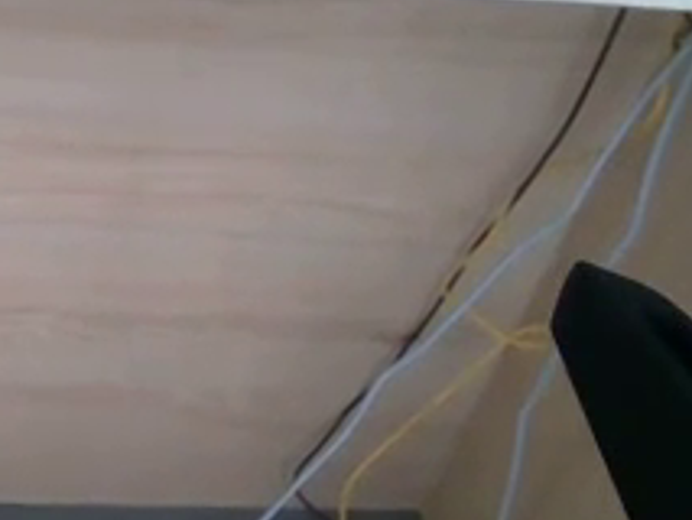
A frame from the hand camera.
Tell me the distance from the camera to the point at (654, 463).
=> 4.7 inches
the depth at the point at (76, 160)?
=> 35.2 inches
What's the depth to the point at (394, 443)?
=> 48.4 inches
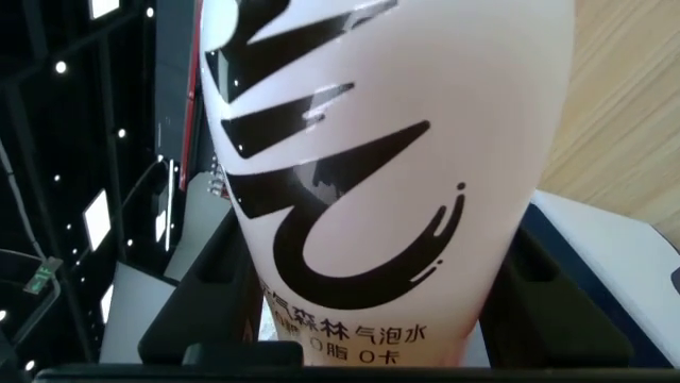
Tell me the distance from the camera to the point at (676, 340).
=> 3.5 inches
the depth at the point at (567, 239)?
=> 4.8 inches
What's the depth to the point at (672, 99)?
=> 6.7 inches
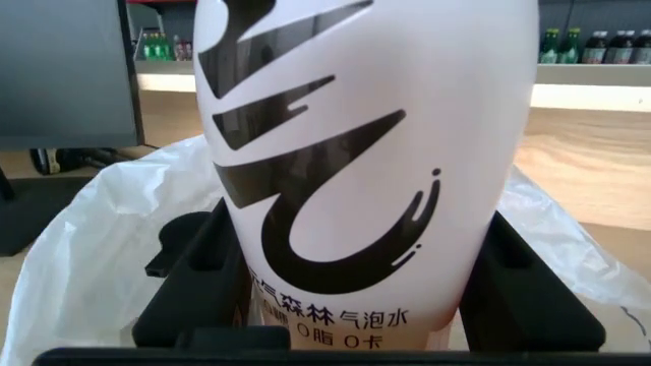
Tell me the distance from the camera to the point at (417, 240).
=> 2.6 inches
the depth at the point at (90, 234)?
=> 7.0 inches
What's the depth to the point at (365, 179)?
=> 2.4 inches
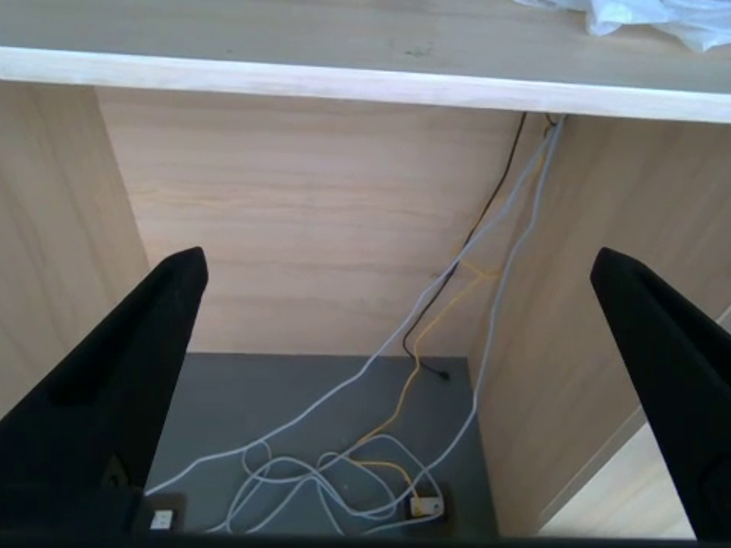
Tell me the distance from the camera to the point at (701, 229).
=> 20.6 inches
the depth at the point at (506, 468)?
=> 39.5 inches
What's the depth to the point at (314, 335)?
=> 47.8 inches
